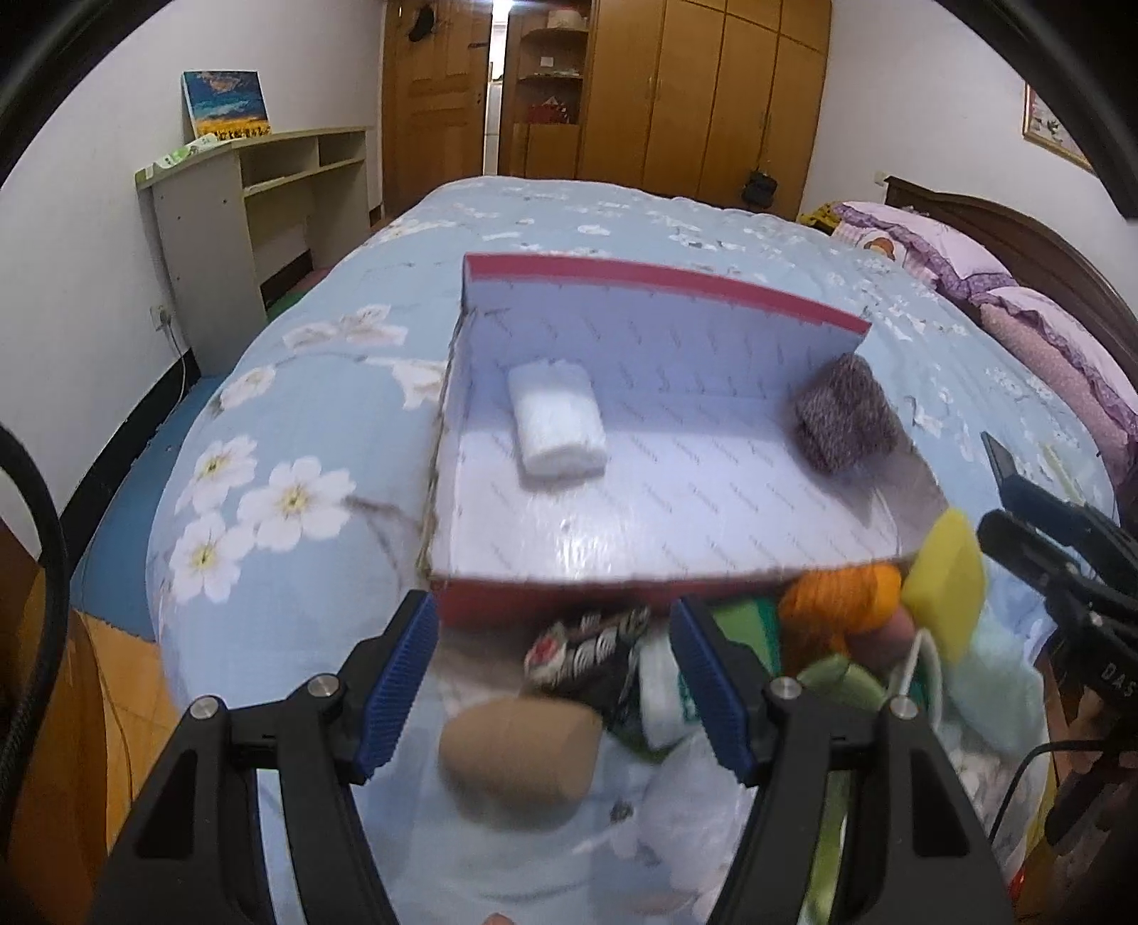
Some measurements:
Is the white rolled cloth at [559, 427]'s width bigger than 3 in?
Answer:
no
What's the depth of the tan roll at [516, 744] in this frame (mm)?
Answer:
117 mm
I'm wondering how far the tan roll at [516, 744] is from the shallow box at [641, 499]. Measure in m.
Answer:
0.141 m
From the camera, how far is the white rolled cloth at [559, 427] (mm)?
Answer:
223 mm
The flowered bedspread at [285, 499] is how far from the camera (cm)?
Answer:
19.9 cm
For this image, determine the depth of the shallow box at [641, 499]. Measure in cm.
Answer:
22.4 cm
